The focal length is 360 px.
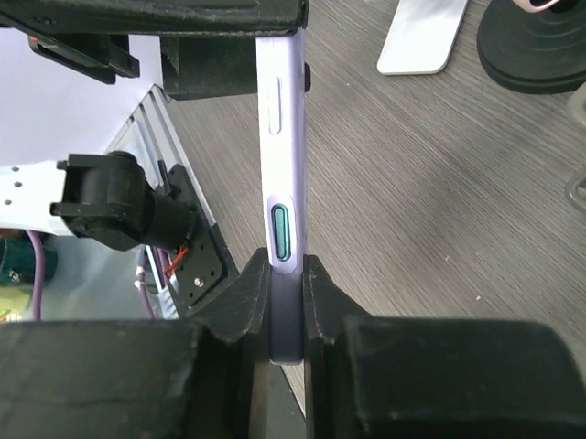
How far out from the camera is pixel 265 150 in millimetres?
112

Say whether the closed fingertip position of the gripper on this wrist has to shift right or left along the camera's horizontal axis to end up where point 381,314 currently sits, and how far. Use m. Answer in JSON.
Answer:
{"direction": "right", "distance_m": 0.072}

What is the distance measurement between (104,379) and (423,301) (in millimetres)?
266

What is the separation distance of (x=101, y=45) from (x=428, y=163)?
0.242 metres

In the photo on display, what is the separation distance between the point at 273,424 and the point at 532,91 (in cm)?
33.8

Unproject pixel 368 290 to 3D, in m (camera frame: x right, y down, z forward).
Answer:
(0.061, 0.059, 0.295)

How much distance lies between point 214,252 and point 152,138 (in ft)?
0.907

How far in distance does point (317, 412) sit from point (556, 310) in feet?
0.726

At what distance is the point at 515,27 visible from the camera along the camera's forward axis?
26.3cm

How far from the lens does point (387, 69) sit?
13.06 inches

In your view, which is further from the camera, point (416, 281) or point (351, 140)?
point (351, 140)

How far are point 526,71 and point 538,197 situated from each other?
9.1 centimetres

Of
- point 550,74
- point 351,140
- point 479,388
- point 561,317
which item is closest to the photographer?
point 479,388

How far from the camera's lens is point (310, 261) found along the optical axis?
12.9 centimetres

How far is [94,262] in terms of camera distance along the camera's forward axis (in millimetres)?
594

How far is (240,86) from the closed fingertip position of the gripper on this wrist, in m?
0.096

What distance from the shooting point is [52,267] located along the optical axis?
67.3 centimetres

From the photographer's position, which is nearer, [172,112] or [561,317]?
[561,317]

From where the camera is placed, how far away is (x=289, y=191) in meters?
0.113

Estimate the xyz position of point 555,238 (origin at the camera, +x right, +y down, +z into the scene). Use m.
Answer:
(0.168, 0.012, 0.228)

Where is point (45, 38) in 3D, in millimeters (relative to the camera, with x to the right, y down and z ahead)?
(-78, -56, 111)

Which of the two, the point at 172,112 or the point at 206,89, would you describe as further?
the point at 172,112

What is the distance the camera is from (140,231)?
0.368 m

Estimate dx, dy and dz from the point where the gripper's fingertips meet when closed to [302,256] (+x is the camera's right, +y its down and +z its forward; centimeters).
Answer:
(0.6, -0.6, -3.1)

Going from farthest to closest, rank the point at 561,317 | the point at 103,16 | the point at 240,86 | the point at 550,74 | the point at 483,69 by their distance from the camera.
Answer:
the point at 483,69 → the point at 550,74 → the point at 561,317 → the point at 240,86 → the point at 103,16

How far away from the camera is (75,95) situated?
1.901ft

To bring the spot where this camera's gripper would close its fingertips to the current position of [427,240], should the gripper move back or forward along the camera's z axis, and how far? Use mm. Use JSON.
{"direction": "forward", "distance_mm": 127}
